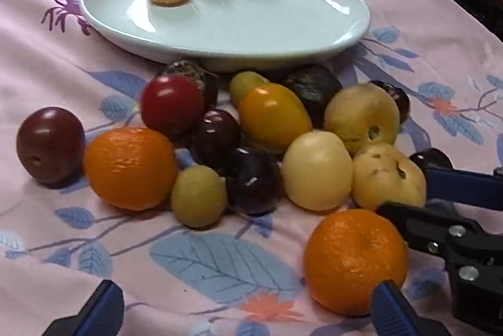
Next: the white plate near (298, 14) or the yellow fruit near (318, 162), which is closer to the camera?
I'd say the yellow fruit.
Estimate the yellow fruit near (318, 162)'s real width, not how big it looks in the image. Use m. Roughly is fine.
I'd estimate 0.03 m.
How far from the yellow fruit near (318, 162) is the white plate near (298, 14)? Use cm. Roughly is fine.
Close to 21 cm.
